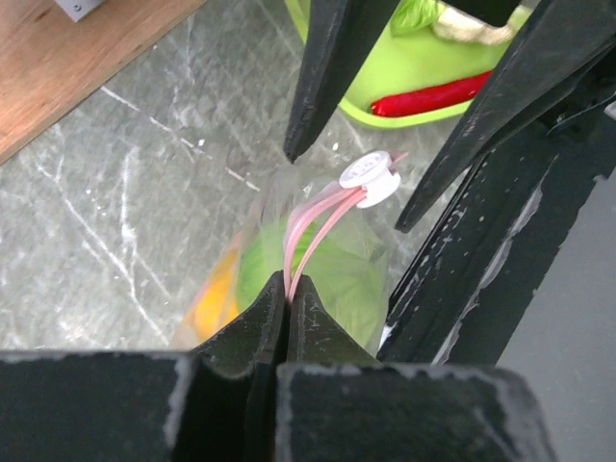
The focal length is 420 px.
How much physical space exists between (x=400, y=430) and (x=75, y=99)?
1.653ft

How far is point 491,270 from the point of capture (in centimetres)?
42.7

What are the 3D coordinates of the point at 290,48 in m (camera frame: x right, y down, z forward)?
(-0.019, -0.202, 0.460)

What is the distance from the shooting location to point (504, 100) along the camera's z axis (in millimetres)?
102

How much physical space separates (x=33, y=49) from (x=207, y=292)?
31.9cm

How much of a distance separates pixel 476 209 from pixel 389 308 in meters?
0.140

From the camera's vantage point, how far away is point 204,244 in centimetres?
43.0

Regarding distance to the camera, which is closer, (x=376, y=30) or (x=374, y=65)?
(x=376, y=30)

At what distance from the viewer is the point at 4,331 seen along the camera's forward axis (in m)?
0.414

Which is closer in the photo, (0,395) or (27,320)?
(0,395)

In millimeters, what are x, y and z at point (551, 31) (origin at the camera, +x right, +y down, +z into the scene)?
(54, -44, 91)

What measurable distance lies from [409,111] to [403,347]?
239 mm

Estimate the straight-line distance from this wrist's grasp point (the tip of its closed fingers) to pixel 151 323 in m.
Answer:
0.318

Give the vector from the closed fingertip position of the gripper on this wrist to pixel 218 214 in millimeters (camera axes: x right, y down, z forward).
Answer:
(-89, -36, 285)

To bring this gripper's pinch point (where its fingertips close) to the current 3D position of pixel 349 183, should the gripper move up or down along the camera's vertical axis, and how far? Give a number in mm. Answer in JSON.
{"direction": "up", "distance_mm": 32}

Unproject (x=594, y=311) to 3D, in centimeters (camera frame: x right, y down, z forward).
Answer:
(29.7, 8.3, 42.4)

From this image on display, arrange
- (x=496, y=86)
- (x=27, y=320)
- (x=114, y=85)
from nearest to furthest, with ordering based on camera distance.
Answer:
(x=496, y=86) < (x=27, y=320) < (x=114, y=85)

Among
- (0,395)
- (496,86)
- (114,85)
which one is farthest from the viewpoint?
(114,85)

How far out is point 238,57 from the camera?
45.7 centimetres

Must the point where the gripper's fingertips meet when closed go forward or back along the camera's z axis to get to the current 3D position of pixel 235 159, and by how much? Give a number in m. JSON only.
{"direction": "forward", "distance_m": 0.293}

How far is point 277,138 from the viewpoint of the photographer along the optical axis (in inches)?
17.56

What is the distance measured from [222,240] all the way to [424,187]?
333 millimetres

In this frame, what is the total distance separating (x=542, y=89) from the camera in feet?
0.322

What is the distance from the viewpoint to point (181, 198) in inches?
17.15

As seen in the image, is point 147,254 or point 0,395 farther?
point 147,254

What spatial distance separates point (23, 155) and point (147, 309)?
8.34 inches

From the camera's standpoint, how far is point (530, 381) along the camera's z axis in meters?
0.413
